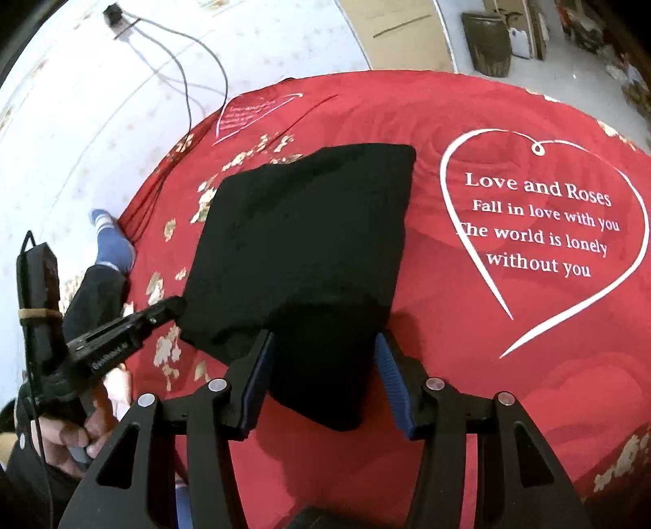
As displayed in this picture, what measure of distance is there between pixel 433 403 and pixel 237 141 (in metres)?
0.487

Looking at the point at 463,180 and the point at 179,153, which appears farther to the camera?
the point at 179,153

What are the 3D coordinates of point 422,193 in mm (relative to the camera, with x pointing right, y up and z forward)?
(80, 65, 185)

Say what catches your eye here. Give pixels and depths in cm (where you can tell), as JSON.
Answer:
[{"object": "red floral bedspread", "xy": [488, 366], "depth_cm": 11.6}, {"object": "black fabric pants", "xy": [301, 244]}]

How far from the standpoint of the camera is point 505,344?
0.116m

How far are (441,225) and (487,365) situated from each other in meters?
0.103

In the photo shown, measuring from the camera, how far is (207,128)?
1.597 ft

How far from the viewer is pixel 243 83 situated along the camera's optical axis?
19.84 inches

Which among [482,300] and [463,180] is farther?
[463,180]

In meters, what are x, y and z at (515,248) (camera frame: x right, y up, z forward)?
(0.130, 0.017, 0.133)

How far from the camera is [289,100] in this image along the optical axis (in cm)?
40.8

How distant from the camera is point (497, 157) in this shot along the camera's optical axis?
0.161 m

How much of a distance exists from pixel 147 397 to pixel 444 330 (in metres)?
0.155

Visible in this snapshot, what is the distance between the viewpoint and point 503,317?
12.2 cm

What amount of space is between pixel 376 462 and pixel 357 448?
16 millimetres

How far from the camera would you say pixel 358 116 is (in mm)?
269

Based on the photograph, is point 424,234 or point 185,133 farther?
point 185,133

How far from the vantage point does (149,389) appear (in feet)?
0.771
